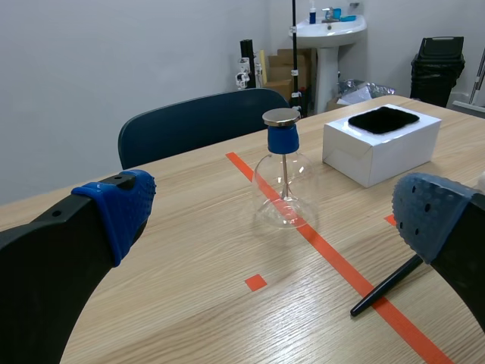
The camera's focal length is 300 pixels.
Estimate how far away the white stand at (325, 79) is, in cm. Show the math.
Actual size ≈ 16.4 cm
Endpoints: (317, 79), (337, 80)
Apparent size = √((337 − 317)² + (80 − 79)²) = 20 px
Distance = focal length × actual size / apparent size = 300 × 16.4 / 20 = 246.0 cm
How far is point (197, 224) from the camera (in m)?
0.443
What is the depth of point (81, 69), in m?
1.242
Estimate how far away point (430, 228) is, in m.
0.087
